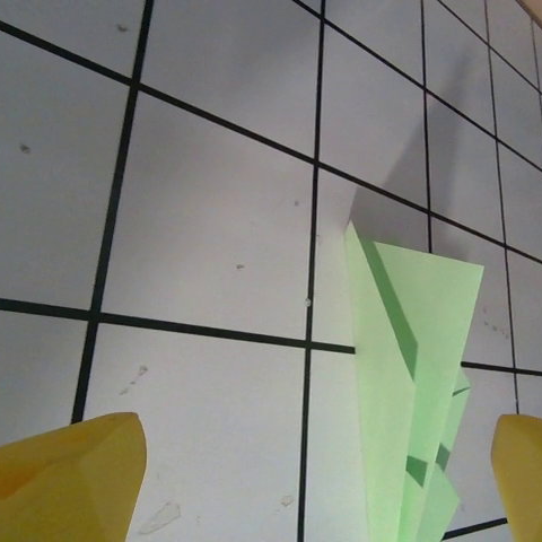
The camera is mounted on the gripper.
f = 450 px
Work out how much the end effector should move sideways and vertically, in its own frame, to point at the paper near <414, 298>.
49 millimetres to the right, 36 millimetres down
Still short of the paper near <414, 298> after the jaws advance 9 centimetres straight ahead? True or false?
true
